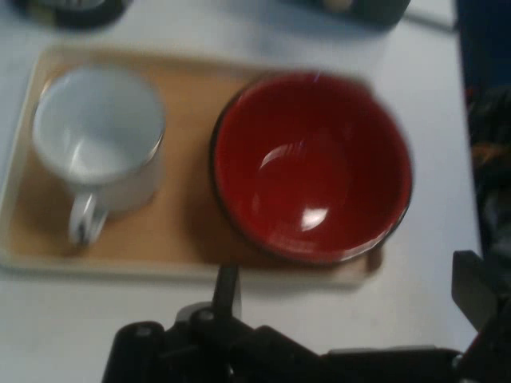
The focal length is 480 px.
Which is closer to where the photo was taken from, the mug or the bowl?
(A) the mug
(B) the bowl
(A) the mug
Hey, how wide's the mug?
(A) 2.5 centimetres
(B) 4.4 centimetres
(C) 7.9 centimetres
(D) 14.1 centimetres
(C) 7.9 centimetres
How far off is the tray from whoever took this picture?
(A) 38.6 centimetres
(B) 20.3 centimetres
(A) 38.6 centimetres
